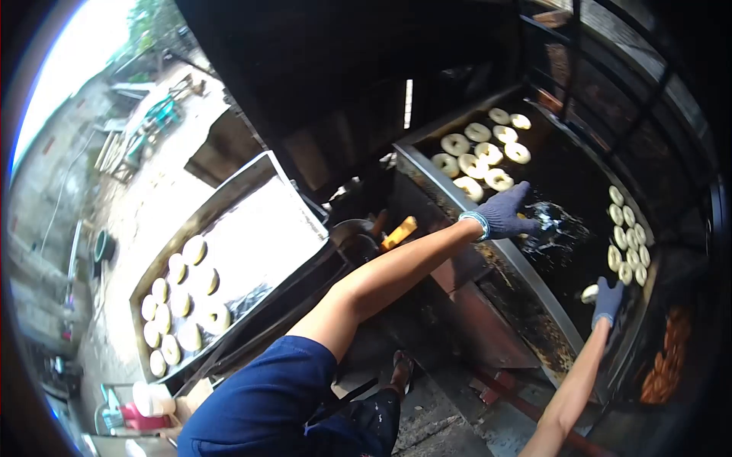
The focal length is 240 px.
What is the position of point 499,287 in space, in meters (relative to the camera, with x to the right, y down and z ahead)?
(0.400, 0.163, 0.621)

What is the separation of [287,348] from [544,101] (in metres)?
1.215

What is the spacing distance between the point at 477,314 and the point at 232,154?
3.602 feet

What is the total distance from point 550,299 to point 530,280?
7.8 cm

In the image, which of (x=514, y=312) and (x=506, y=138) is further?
(x=506, y=138)

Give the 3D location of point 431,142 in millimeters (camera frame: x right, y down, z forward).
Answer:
(209, -297, 701)

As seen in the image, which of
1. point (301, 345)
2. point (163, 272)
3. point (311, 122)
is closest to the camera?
point (301, 345)

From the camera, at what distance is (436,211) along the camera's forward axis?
68.6 centimetres

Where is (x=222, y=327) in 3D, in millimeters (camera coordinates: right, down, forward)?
(-348, 226, 452)

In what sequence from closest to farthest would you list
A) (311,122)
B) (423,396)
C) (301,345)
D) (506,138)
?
(301,345) → (506,138) → (311,122) → (423,396)

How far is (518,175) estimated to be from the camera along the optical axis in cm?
65.8

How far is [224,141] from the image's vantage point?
0.651 m

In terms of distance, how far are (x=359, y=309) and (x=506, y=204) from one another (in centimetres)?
28.5

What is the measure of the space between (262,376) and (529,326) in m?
0.731

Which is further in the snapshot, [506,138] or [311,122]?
[311,122]

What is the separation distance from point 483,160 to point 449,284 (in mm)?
483

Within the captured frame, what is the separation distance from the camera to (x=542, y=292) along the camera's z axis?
443 millimetres

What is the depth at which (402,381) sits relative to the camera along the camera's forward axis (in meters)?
1.038

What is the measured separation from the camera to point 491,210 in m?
0.338

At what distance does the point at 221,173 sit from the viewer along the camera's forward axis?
0.695 m

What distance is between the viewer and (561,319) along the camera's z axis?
0.405 metres

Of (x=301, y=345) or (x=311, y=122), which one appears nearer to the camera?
(x=301, y=345)

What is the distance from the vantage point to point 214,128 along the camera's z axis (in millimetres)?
586
